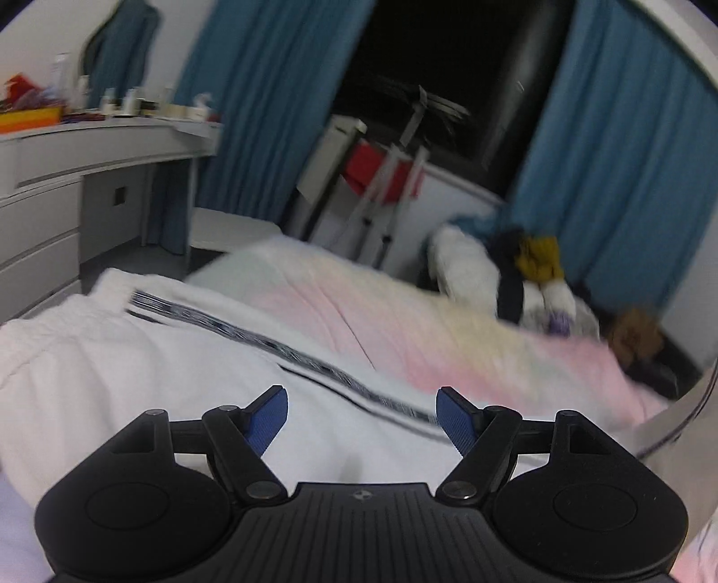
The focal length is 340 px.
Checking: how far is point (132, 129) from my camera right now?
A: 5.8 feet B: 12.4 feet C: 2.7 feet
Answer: C
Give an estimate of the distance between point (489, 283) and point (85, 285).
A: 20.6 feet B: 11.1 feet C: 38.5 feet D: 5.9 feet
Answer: D
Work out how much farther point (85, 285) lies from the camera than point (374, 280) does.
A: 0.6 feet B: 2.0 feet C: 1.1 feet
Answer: B
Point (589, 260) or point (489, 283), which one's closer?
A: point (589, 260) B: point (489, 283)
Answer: B
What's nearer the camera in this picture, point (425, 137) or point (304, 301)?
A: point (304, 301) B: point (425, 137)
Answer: A
